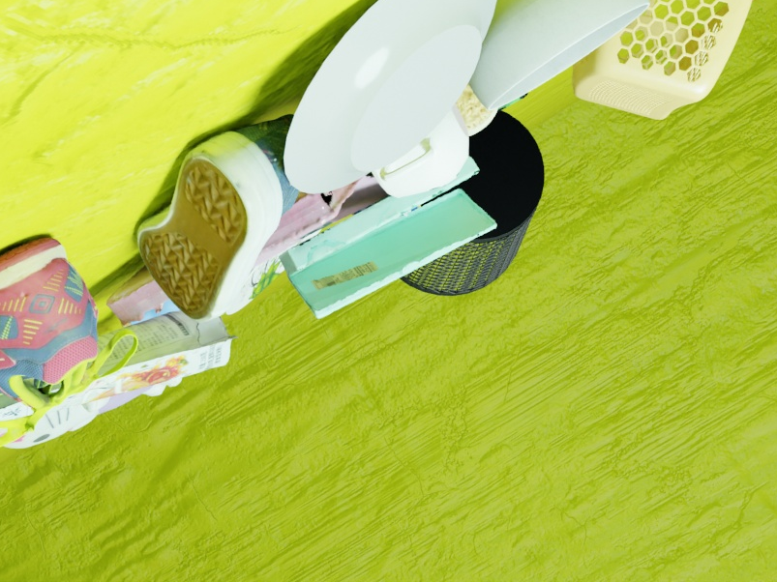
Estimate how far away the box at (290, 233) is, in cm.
77.4
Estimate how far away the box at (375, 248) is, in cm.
78.6
